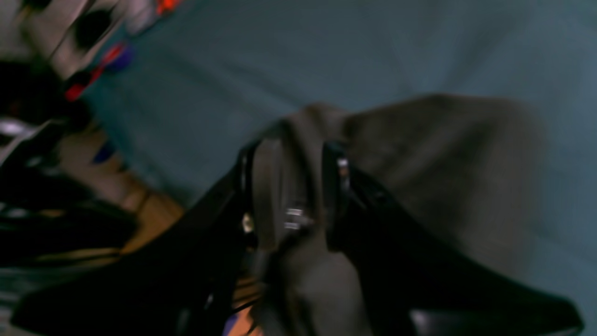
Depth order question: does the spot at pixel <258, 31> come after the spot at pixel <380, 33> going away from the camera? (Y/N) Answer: Y.
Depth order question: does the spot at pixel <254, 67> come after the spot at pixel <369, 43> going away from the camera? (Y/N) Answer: Y.
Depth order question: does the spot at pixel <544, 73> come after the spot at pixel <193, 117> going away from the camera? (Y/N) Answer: N.
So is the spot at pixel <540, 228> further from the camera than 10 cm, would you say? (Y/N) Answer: Y.
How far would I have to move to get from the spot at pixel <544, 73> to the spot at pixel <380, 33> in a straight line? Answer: 14.8 cm.
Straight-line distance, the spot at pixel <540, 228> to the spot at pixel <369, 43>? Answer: 22.7 cm.
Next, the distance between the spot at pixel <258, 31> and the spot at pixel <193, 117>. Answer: 14.2 cm.
